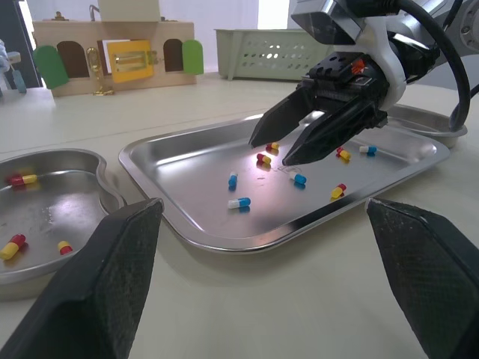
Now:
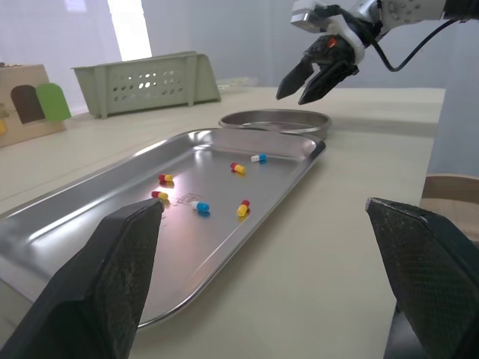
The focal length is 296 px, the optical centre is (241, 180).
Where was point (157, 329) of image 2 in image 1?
[237, 262]
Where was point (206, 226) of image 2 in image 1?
[298, 197]
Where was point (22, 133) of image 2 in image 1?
[163, 79]
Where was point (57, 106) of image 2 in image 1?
[194, 61]
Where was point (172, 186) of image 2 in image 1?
[276, 154]
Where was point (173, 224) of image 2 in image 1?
[269, 186]
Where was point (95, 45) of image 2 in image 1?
[238, 10]
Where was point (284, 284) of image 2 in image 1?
[358, 268]
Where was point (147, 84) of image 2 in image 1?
[276, 55]
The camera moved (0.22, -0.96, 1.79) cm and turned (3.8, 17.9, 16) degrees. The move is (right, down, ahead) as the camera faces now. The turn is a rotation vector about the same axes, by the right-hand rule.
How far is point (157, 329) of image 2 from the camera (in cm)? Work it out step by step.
In image 1: (237, 262)
Lens distortion: small
With the camera's turn undone = (237, 262) rotated by (-3.8, -17.9, -16) degrees = (169, 299)
Disparity in y = 299 - 329 = -30 px
Pixels from centre = 299 - 180 = 119 px
Depth = (focal length * move down - pixels from centre * move ahead) / disparity = (296 * (-0.96) - 119 * 1.79) / (-30) = (-284.16 - 213.01) / (-30) = -497.17 / (-30) = 16.6 cm
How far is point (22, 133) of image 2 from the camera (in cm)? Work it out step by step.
In image 1: (163, 79)
Lens distortion: small
With the camera's turn undone = (163, 79) rotated by (-3.8, -17.9, -16) degrees = (28, 129)
Disparity in x = 28 - 22 = 6 px, too small to triangulate
Depth by eye: about 55.0 cm
